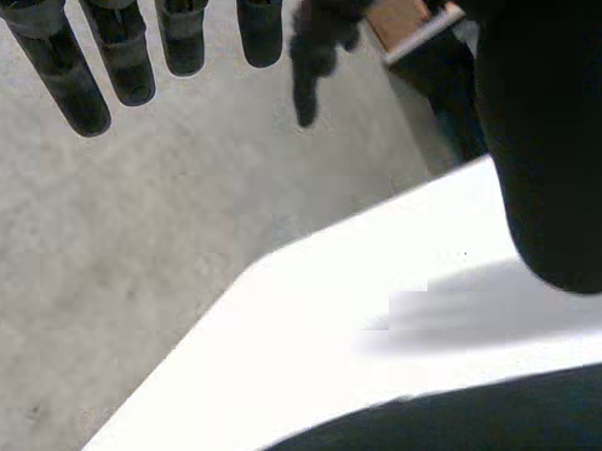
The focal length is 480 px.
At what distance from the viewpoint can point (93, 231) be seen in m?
0.70

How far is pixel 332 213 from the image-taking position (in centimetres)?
113.7

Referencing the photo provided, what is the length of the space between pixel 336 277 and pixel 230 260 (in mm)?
329

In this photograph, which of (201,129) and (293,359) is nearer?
(293,359)

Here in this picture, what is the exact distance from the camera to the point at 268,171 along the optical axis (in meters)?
1.02

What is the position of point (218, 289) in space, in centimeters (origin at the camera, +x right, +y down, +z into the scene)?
(-14.5, 11.3, 82.4)

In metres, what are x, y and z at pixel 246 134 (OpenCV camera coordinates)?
(-0.117, -0.192, 1.010)

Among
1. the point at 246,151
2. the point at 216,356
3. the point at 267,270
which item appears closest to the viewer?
the point at 216,356

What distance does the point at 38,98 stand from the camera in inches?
27.58

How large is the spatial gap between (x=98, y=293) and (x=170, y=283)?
0.12m

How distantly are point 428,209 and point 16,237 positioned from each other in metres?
0.54

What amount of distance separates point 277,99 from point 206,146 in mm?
288

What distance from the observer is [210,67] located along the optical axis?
1.00 meters

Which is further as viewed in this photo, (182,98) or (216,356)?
(182,98)

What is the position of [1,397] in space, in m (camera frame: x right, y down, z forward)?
(-0.359, 0.207, 0.542)

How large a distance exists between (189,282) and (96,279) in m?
0.16

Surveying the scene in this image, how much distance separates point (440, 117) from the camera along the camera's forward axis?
178.5 cm

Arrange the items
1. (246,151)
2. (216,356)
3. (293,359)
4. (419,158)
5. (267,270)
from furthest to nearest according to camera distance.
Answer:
(419,158), (246,151), (267,270), (216,356), (293,359)

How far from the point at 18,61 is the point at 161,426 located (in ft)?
1.90

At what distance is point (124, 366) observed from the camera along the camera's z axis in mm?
659

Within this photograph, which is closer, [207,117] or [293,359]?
[293,359]

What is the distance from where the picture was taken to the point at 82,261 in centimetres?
66.8

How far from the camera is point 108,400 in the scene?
62.8 cm
